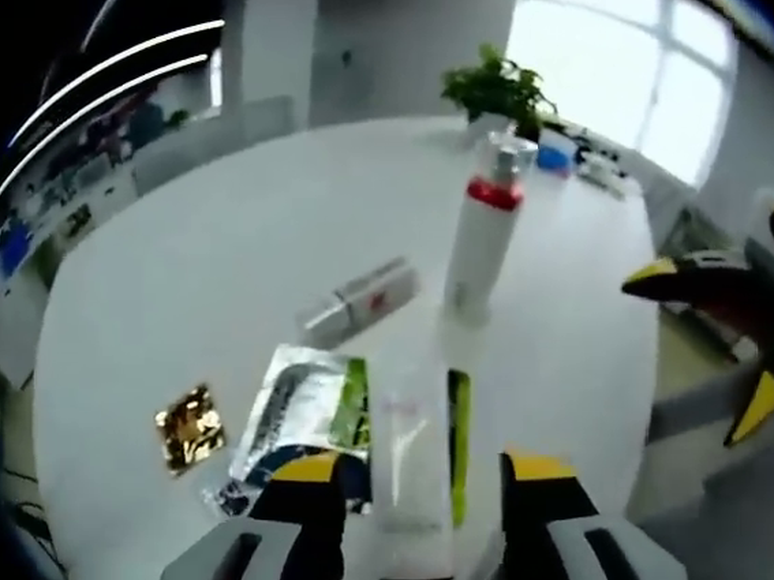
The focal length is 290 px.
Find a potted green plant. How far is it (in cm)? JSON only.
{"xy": [498, 89], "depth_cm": 62.8}
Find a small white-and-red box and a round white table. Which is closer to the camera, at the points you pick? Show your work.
Small white-and-red box: pixel (362, 299), depth: about 24.2 cm
Round white table: pixel (221, 255), depth: about 31.1 cm
Depths: 24.2 < 31.1
Closer to the camera: small white-and-red box
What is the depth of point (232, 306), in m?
0.256
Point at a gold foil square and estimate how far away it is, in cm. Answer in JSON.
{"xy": [190, 427], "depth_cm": 16.9}
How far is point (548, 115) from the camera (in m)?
0.776
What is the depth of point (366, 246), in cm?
33.5
